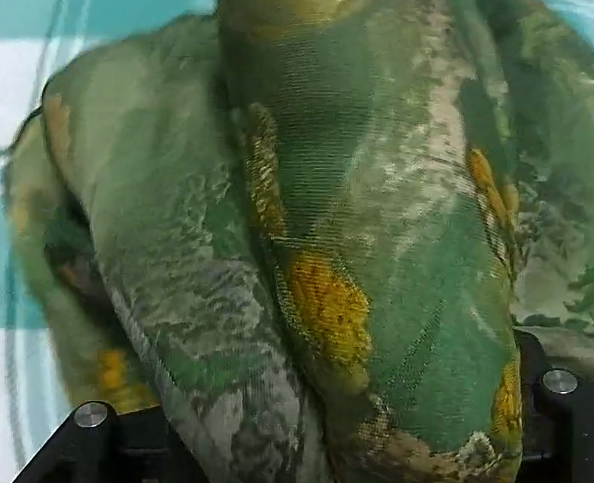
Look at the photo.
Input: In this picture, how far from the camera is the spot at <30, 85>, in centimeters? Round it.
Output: 24
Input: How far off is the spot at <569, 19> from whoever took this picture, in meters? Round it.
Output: 0.36
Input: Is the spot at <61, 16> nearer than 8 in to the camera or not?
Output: no
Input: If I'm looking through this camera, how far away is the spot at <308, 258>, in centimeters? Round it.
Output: 7
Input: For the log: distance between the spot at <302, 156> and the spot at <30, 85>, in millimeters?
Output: 249
